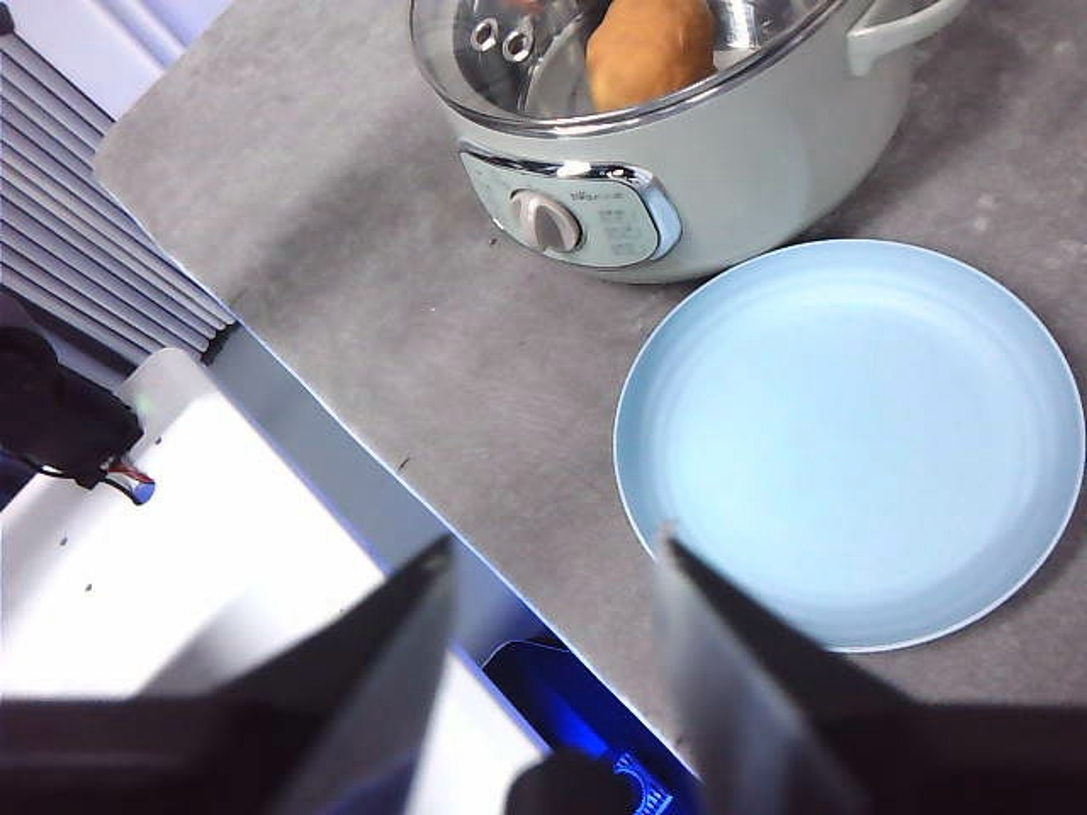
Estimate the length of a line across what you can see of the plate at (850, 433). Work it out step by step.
Actual size: about 19.8 cm
Edges: (659, 325), (1056, 544)
Apparent size = sqrt((1056 - 659)^2 + (544 - 325)^2) = 453 px
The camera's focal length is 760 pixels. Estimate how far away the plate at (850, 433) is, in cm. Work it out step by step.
Depth = focal length * actual size / apparent size = 760 * 19.8 / 453 = 33.2 cm
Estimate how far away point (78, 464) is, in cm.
51.3
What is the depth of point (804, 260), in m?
0.39
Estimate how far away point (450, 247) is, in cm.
52.1
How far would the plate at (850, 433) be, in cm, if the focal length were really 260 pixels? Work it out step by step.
Depth = focal length * actual size / apparent size = 260 * 19.8 / 453 = 11.4 cm
